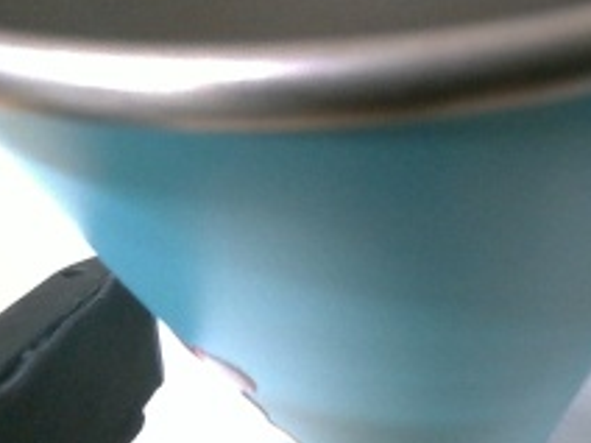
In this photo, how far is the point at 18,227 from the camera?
204mm

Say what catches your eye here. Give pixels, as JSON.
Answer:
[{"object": "blue cup", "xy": [397, 288]}]

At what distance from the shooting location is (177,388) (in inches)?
6.10

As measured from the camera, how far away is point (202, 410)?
0.150 metres

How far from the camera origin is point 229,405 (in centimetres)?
14.9
